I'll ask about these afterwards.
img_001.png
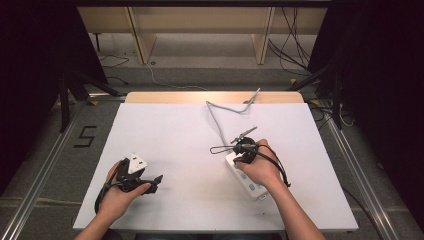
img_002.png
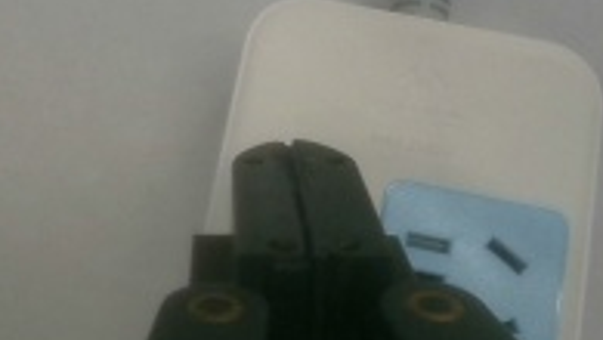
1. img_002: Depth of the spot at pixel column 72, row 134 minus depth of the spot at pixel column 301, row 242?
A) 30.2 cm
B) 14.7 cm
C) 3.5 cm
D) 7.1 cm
D
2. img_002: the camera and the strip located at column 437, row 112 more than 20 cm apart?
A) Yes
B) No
B
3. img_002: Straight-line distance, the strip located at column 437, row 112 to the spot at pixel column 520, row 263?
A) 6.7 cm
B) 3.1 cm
B
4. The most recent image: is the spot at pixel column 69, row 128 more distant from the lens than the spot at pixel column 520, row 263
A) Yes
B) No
A
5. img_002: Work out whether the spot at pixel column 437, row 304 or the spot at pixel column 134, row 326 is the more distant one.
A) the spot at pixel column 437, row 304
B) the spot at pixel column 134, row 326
B
